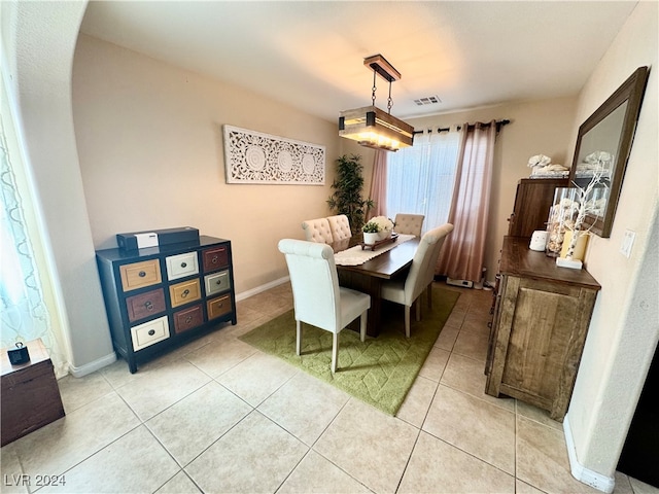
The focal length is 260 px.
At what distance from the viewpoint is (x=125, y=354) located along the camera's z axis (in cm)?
203

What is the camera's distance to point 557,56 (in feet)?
6.88

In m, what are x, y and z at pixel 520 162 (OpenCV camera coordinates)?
(2.44, -1.09, 3.37)

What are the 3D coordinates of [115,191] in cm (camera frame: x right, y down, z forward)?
(-179, -46, 221)

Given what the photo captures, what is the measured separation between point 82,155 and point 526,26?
3275 millimetres

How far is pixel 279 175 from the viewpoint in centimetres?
358

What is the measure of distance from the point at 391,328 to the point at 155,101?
10.1 feet

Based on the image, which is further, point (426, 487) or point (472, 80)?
point (472, 80)

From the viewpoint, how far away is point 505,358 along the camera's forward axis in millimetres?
1719

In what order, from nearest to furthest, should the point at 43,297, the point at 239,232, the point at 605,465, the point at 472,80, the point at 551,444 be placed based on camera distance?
the point at 605,465 < the point at 551,444 < the point at 43,297 < the point at 472,80 < the point at 239,232

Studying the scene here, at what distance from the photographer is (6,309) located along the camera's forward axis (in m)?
1.68

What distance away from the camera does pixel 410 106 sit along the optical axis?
3.51 metres

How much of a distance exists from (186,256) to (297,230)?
2.00 m

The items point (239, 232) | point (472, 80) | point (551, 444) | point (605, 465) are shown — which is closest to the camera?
point (605, 465)

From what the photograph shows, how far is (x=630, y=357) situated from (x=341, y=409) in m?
1.47

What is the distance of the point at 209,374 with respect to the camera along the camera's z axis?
2.02 meters

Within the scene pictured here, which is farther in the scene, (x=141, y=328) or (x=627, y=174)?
(x=141, y=328)

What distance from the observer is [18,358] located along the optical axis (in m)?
1.51

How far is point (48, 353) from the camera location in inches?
69.9

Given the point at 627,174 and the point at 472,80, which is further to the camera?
the point at 472,80

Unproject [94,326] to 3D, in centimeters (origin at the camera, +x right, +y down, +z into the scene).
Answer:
(-180, 61, 202)

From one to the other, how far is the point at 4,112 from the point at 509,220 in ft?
14.7

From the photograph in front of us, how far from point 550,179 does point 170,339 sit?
12.7ft
